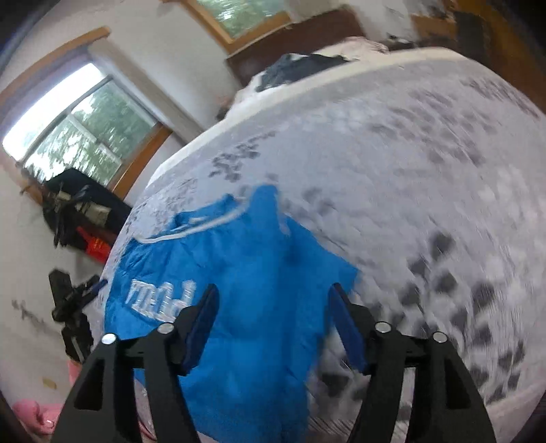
Compared with point <176, 102>, is point <316, 63> farther from the camera? Reply YES or NO.
Answer: NO.
Quick one: point <252, 180> nearer the lens than point <169, 189>? Reply YES or NO.
Answer: YES.
Point <172, 117> nearer to the lens than point <365, 120>? Reply YES or NO.
Answer: NO.
What is the distance between the camera and point <154, 276>?
Answer: 281 millimetres.
